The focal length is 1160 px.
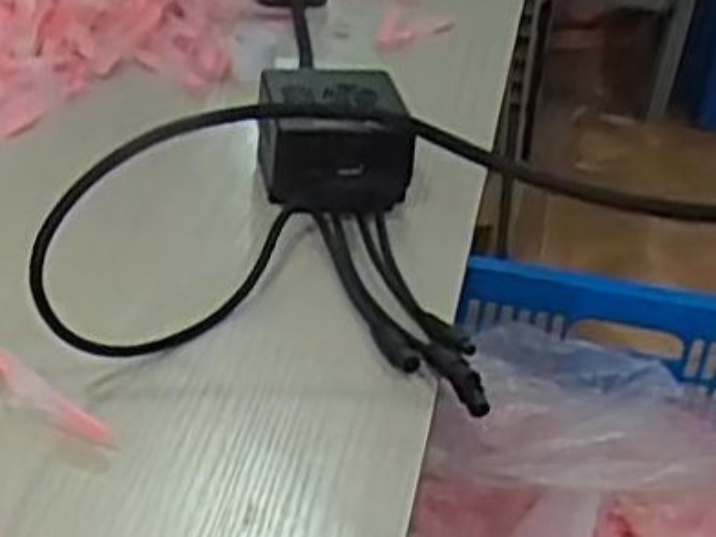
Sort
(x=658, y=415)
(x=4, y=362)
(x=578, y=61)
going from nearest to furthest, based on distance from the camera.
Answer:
(x=4, y=362) < (x=658, y=415) < (x=578, y=61)

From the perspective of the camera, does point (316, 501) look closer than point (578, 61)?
Yes

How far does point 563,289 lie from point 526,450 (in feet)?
0.80

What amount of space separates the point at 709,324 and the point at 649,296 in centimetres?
7.0

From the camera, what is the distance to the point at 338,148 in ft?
1.94

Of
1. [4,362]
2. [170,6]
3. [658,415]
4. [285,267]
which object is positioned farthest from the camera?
[658,415]

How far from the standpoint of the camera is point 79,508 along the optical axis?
0.42 metres

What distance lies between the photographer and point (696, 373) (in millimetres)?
1209

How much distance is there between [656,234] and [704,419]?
2.425 ft

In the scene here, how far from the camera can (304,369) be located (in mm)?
495

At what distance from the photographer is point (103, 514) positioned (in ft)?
1.36

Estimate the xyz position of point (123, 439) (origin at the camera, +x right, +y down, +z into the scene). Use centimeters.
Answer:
(-9.2, 6.7, 44.9)

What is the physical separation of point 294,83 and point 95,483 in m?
0.28

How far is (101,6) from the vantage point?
0.79 metres

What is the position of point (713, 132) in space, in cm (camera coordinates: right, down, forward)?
(69.4, -26.6, 231.5)

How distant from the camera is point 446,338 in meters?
0.52

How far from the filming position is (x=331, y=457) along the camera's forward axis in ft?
1.49

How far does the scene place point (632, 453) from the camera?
3.420 ft

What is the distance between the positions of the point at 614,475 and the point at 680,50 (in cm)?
134.6

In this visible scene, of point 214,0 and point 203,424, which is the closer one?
point 203,424

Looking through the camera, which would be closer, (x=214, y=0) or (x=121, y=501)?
(x=121, y=501)

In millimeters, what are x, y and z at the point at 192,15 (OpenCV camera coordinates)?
(-117, -179, 816)

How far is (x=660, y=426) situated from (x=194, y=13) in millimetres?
586
